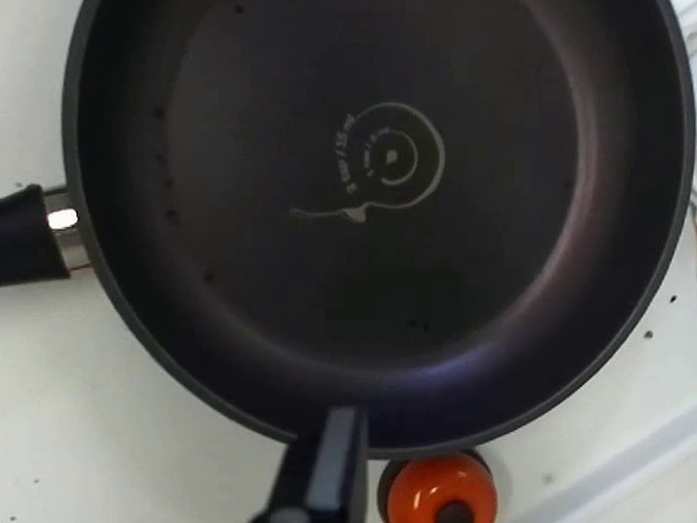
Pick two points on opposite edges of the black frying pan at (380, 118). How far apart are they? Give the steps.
Real size ≈ 29.1 cm
Edge pixels: (71, 199), (687, 199)
Size in pixels = 687 − 71 = 616 px
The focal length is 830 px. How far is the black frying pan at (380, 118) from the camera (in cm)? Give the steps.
Distance from the camera = focal length × real size ÷ size in pixels = 830 × 29.1 ÷ 616 = 39.2 cm
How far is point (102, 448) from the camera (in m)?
0.438
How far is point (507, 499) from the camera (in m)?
0.503
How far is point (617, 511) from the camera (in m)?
0.522
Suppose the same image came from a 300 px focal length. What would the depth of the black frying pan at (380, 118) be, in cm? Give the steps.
Distance from the camera = focal length × real size ÷ size in pixels = 300 × 29.1 ÷ 616 = 14.2 cm
